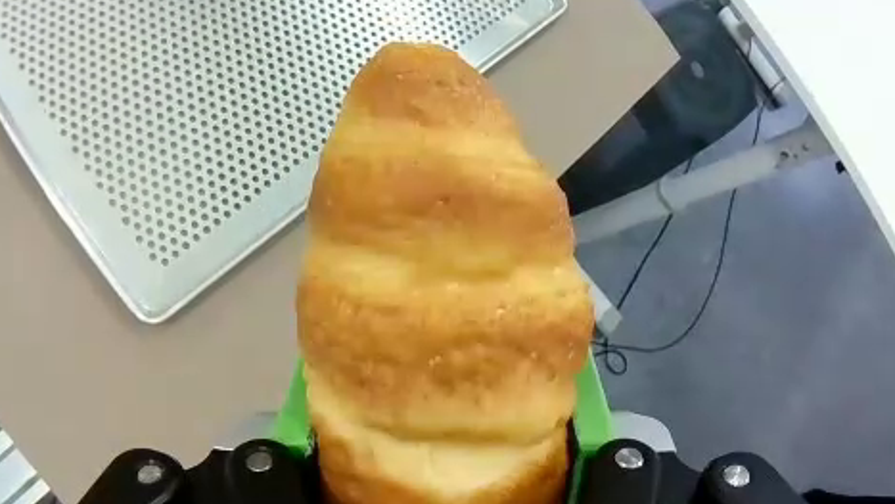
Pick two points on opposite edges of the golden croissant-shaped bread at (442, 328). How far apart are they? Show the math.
True size: about 4.6 cm
Edges: (299, 328), (589, 328)
Size in pixels = 589 - 299 = 290 px
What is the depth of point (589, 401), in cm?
11.4
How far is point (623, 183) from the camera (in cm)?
135.0
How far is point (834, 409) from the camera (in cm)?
171.6
